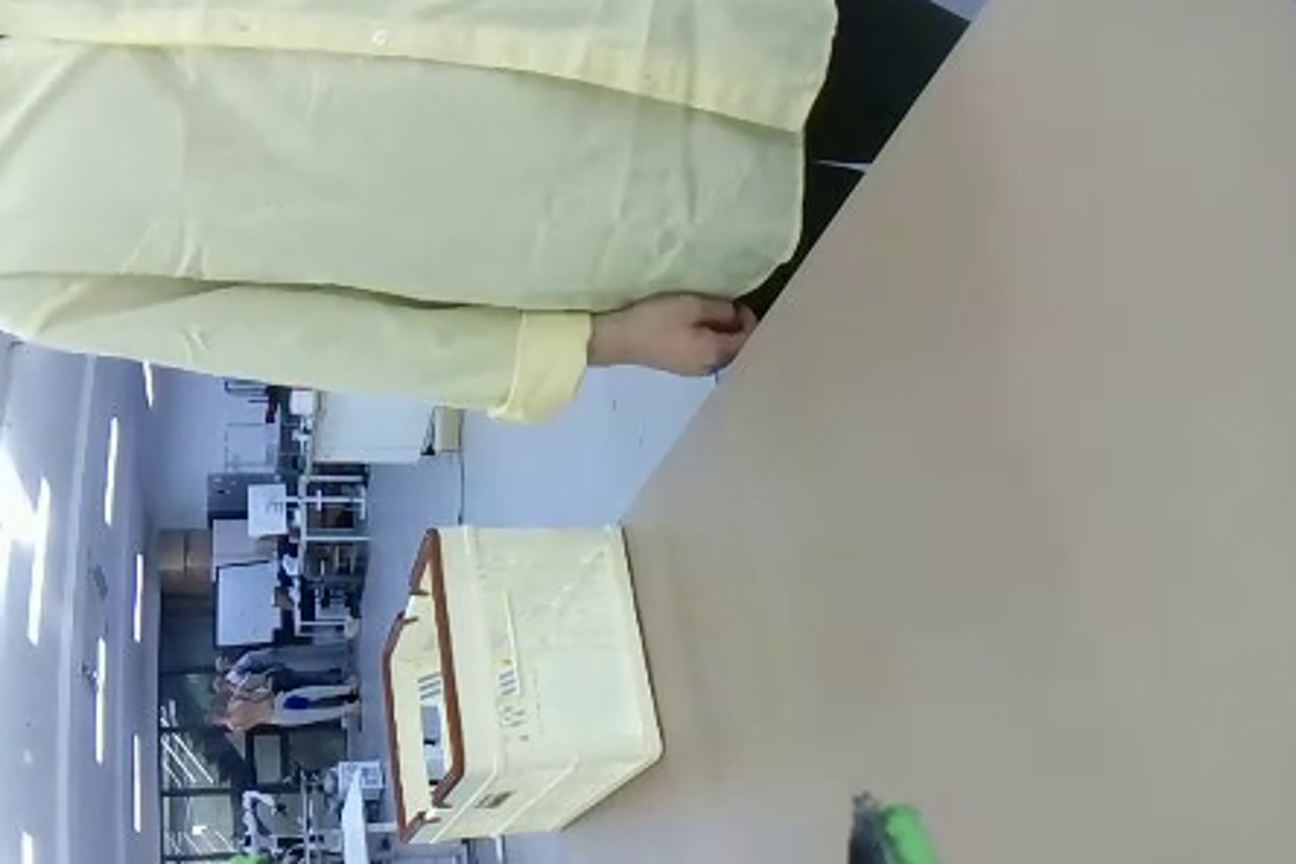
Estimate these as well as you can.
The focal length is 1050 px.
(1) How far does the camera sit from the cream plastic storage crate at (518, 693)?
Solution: 0.976 m
